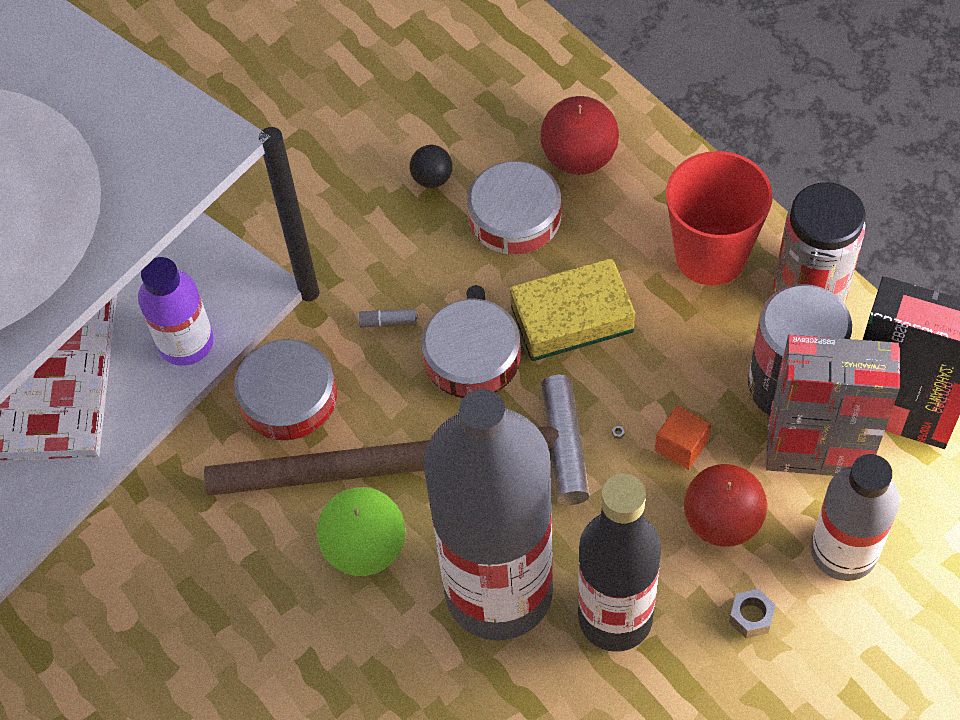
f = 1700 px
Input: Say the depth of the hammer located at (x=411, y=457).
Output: About 4.6 feet from the camera.
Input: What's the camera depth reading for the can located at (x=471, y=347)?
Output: Depth: 4.8 feet.
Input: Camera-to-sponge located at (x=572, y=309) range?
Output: About 4.8 feet from the camera.
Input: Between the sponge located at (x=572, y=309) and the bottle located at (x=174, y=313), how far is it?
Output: About 1.1 feet.
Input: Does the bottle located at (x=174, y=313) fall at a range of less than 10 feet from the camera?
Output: Yes.
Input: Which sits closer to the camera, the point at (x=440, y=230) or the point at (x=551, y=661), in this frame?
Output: The point at (x=551, y=661) is nearer the lens.
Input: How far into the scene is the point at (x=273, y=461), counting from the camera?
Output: Somewhere near 4.7 feet.
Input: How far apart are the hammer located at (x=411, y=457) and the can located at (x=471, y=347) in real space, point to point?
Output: Estimated: 0.4 feet.
